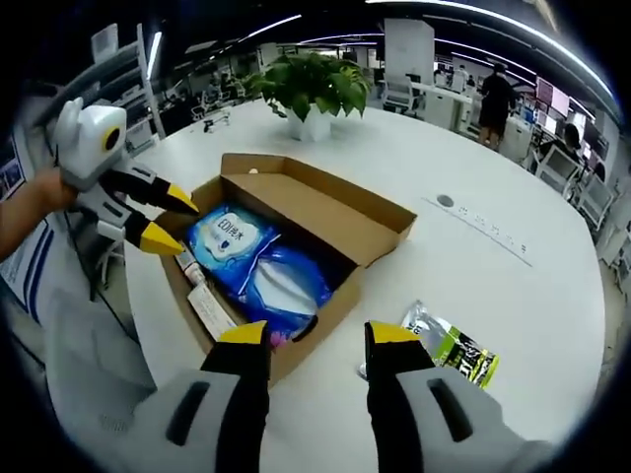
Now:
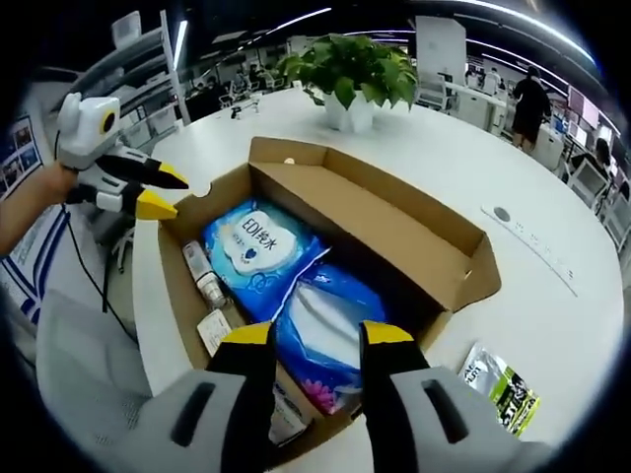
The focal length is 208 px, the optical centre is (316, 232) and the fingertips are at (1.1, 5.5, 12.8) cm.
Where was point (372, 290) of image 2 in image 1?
[311, 259]
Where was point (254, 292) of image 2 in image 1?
[228, 271]
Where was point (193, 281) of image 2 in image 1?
[181, 270]
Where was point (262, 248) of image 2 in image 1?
[233, 240]
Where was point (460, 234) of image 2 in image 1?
[392, 216]
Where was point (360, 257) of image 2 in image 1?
[302, 238]
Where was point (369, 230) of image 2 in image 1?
[310, 218]
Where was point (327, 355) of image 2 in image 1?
[281, 308]
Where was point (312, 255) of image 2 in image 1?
[268, 240]
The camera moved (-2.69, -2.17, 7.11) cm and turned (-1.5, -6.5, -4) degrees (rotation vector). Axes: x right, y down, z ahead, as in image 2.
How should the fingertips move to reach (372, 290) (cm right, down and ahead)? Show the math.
Match in image 1: (311, 259)
Lens distortion: too large to triangulate
Estimated depth ≈ 16.0 cm
Right of the camera ≈ 4.6 cm
Down from the camera ≈ 4.7 cm
From the fingertips = (right, down, depth) - fingertips = (4.6, 4.7, 16.0) - (1.1, 5.5, 12.8) = (3.5, -0.8, 3.2) cm
Between the fingers? no
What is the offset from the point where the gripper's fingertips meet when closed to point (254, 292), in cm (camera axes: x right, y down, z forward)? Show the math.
Match in image 1: (228, 271)
Lens distortion: small
Without the rotation = (228, 271) rotated by (1.5, 6.5, 4) degrees = (253, 259)
Parallax in y = 259 - 292 = -33 px
Pixels from centre = 259 - 232 = 27 px
Depth = (focal length * move down - pixels from centre * move ahead) / parallax = (208 * (-2.17) - 27 * 7.11) / (-33) = (-451.36 - 191.97) / (-33) = -643.33 / (-33) = 19.5 cm
Right of the camera ≈ -6.1 cm
Down from the camera ≈ 5.9 cm
From the fingertips = (right, down, depth) - fingertips = (-6.1, 5.9, 19.5) - (1.1, 5.5, 12.8) = (-7.2, 0.4, 6.7) cm
Between the fingers? no
